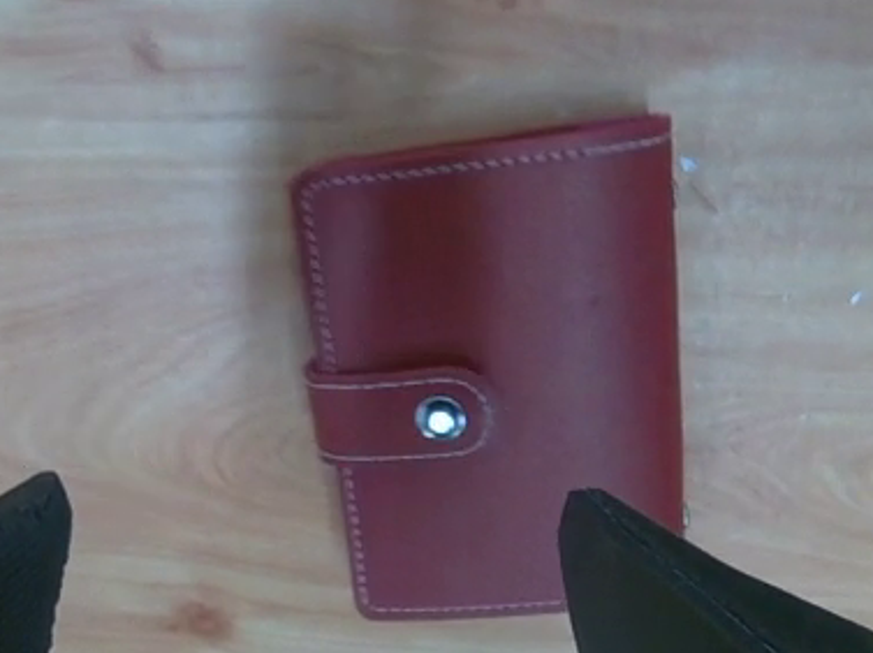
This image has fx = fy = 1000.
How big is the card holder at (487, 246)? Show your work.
Real size ≈ 10.5 cm
Edges: (478, 138), (517, 612)
Size in pixels = √((517 - 478)² + (612 - 138)²) = 476 px
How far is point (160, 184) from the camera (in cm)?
22.3
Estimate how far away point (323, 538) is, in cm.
25.1
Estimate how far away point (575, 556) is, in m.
0.14
